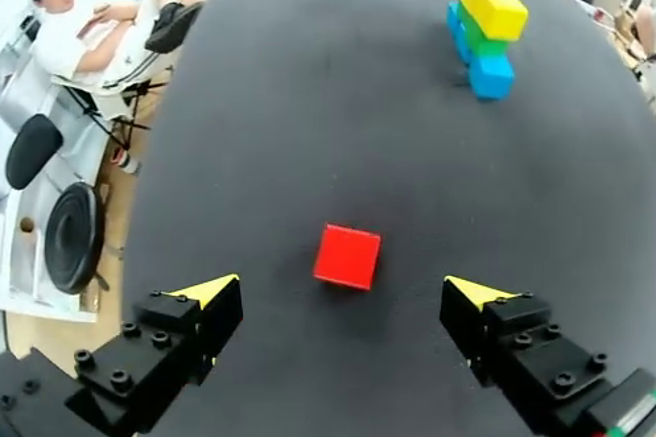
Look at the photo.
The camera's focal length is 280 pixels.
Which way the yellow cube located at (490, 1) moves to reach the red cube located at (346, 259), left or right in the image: left.
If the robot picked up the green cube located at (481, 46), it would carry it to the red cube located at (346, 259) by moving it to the left in the frame.
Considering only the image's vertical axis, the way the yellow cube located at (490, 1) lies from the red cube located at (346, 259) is up.
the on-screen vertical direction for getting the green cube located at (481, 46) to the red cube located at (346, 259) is down
